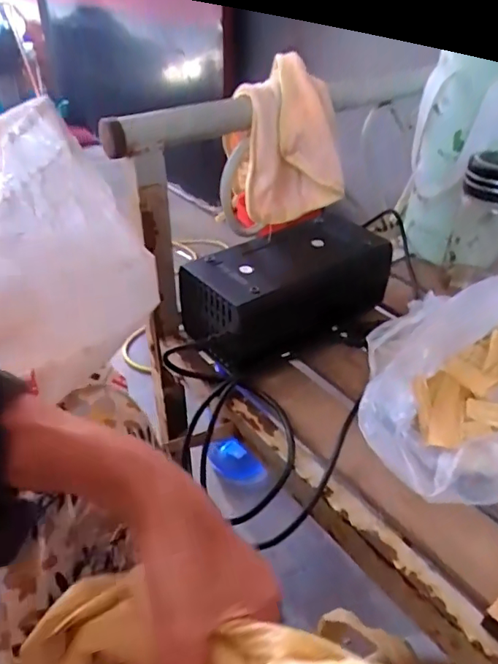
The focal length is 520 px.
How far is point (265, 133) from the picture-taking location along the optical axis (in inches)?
18.85

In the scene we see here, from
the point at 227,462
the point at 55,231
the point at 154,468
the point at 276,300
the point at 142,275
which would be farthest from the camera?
the point at 227,462

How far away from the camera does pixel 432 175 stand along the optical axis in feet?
2.02

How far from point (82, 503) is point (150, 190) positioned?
271 mm

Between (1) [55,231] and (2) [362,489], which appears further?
(2) [362,489]

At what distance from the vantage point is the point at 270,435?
1.487ft

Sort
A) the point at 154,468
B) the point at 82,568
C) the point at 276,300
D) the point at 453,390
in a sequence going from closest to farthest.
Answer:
the point at 154,468 → the point at 82,568 → the point at 453,390 → the point at 276,300

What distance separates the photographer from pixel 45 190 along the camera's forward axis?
0.34m

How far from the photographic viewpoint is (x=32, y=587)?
29.4 cm

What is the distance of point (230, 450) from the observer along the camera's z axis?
89.3cm

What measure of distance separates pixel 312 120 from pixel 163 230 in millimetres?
174

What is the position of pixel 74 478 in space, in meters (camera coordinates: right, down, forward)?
(-0.083, 0.070, 0.246)

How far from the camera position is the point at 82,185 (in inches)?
12.94

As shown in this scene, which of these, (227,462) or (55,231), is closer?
(55,231)

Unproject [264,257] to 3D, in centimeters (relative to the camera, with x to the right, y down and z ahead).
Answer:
(1.6, -7.4, 51.6)

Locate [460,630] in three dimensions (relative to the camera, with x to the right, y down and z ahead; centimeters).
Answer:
(13.2, 18.6, 32.3)

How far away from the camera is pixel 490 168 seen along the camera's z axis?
496 millimetres

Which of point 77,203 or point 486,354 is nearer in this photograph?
point 77,203

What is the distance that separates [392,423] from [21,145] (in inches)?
13.55

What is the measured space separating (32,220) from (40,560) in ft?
0.69

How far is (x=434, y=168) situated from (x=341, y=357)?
255 mm

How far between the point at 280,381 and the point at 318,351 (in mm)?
62

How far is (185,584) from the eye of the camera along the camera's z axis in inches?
9.02
